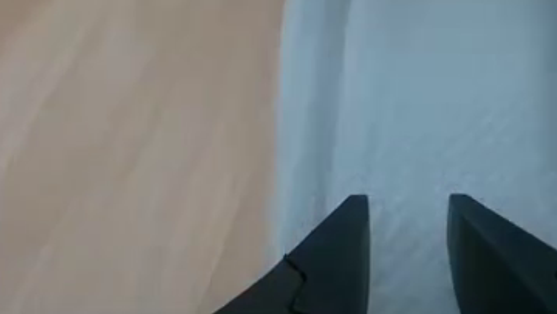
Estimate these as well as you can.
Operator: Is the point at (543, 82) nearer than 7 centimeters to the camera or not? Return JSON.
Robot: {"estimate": false}
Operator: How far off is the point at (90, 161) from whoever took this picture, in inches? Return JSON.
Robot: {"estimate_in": 6.3}
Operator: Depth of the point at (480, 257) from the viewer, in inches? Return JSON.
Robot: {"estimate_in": 3.1}
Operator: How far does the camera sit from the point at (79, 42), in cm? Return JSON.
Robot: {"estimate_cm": 18.2}
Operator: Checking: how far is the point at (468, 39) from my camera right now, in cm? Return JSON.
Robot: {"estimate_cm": 17.5}
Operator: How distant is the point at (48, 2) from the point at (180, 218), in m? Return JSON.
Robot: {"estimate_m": 0.101}
